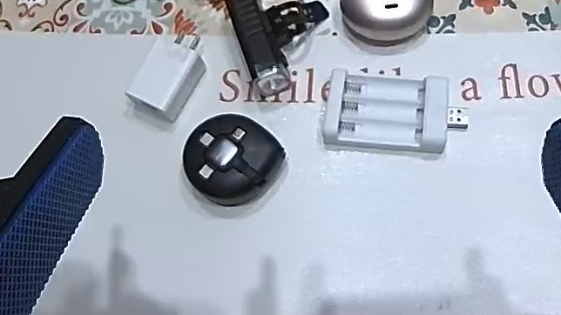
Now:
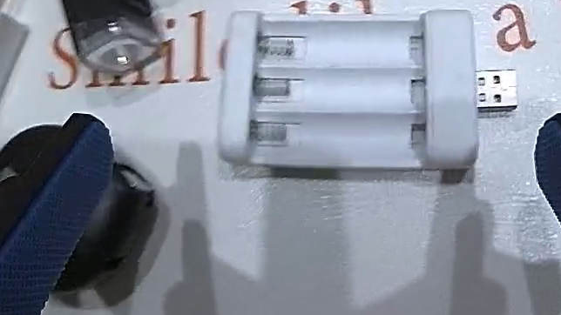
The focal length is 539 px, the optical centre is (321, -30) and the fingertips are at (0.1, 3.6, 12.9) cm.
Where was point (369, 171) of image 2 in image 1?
[393, 148]
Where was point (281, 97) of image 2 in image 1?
[354, 111]
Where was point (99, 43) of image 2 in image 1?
[264, 78]
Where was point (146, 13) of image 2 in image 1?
[285, 66]
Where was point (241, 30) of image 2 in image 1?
[337, 77]
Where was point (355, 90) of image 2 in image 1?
[389, 111]
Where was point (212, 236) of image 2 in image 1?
[311, 173]
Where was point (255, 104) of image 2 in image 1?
[341, 113]
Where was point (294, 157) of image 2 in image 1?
[358, 138]
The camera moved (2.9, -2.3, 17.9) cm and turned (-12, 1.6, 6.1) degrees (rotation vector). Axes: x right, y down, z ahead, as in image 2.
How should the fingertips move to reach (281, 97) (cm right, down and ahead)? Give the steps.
Same point in image 1: (354, 111)
Lens distortion: small
With the camera's turn undone = (354, 111) rotated by (12, -1.6, -6.1) degrees = (347, -8)
Shift in y = -8 - 97 = -105 px
Pixels from centre = -8 - (-30) = 22 px
Depth = (focal length * move down - pixels from centre * move ahead) / shift = (539 * (-2.3) - 22 * 17.9) / (-105) = (-1239.7 - 393.8) / (-105) = -1633.5 / (-105) = 15.6 cm
Right of the camera: about -1.2 cm
Down from the camera: about 3.8 cm
Offset = (right, down, depth) - fingertips = (-1.2, 3.8, 15.6) - (0.1, 3.6, 12.9) = (-1.3, 0.2, 2.7) cm
If I closed now, would that point be between the fingertips? no
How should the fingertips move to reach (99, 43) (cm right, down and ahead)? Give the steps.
Same point in image 1: (264, 78)
Lens distortion: too large to triangulate
Depth by eye: about 15.4 cm
Right of the camera: about -6.8 cm
Down from the camera: about 2.3 cm
Offset = (right, down, depth) - fingertips = (-6.8, 2.3, 15.4) - (0.1, 3.6, 12.9) = (-6.9, -1.3, 2.5) cm
If I closed now, would that point be between the fingertips? no
